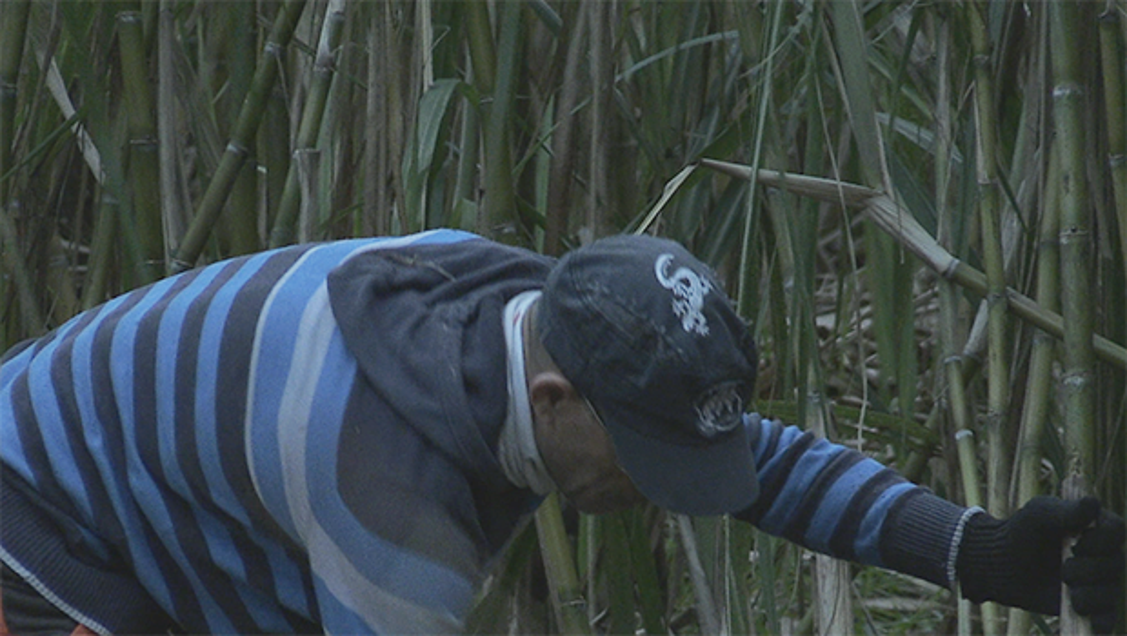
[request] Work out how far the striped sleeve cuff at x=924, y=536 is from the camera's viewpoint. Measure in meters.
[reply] around 2.525 m
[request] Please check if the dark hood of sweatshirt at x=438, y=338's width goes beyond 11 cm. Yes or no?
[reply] yes
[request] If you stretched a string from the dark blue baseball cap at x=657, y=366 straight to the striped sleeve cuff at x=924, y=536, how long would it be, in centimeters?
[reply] around 40.2 cm
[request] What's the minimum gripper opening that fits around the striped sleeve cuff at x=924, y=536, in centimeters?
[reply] around 7.3 cm
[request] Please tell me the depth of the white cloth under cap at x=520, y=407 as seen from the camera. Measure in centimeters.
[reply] around 231.9 cm
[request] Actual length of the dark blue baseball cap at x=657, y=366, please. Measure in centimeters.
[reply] around 24.3 cm
